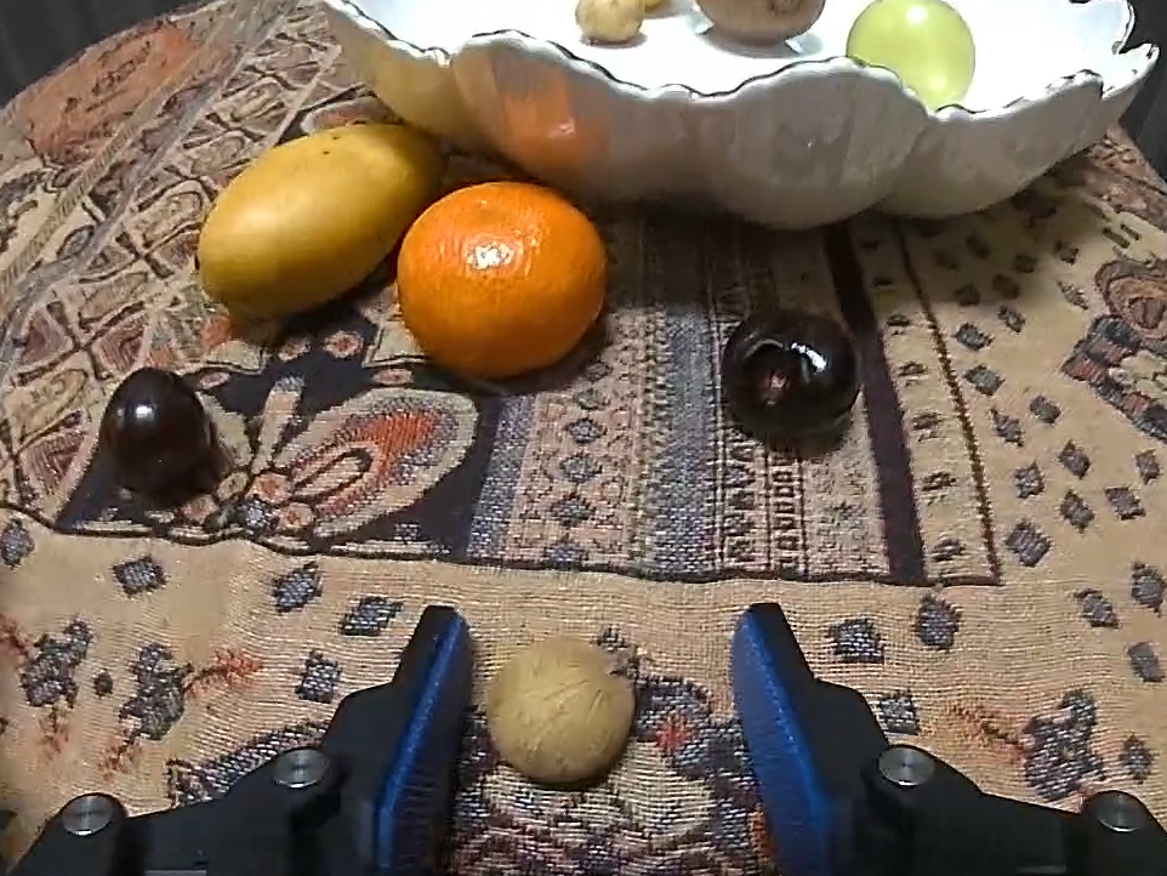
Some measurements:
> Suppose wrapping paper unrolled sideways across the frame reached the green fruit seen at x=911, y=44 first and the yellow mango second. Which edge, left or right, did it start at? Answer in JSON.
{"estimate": "right"}
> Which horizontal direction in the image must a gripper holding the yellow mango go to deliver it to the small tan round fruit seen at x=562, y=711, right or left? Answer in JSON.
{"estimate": "right"}
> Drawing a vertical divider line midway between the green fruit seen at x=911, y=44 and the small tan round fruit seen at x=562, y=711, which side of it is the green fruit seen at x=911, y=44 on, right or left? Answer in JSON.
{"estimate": "right"}
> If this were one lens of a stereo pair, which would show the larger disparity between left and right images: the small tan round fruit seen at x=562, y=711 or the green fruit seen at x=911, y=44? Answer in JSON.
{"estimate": "the small tan round fruit"}
